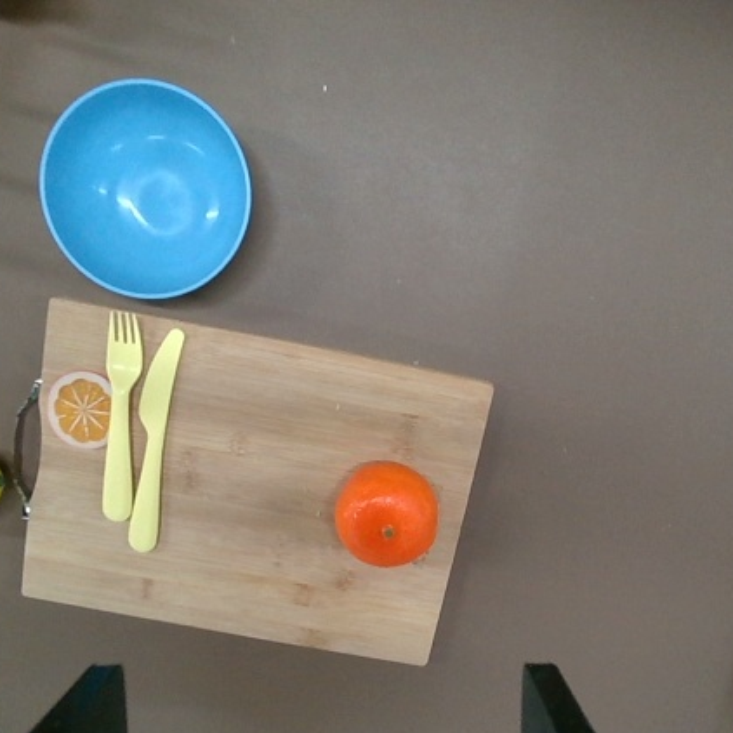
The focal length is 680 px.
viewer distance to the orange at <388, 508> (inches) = 18.2
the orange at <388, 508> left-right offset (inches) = 0.9 right
